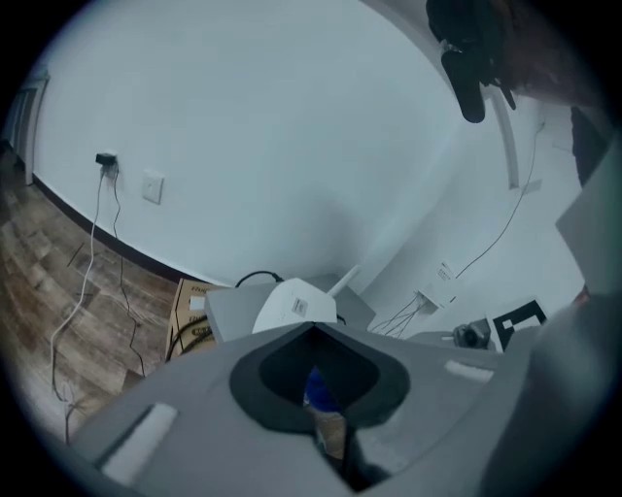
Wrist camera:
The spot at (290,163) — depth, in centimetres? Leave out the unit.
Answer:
39.2
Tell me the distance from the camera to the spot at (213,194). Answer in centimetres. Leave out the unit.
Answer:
38.9
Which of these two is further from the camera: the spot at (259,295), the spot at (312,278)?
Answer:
spot at (312,278)
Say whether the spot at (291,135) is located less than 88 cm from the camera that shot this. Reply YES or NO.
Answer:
YES.
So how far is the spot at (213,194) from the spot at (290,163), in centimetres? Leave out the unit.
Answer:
25.5
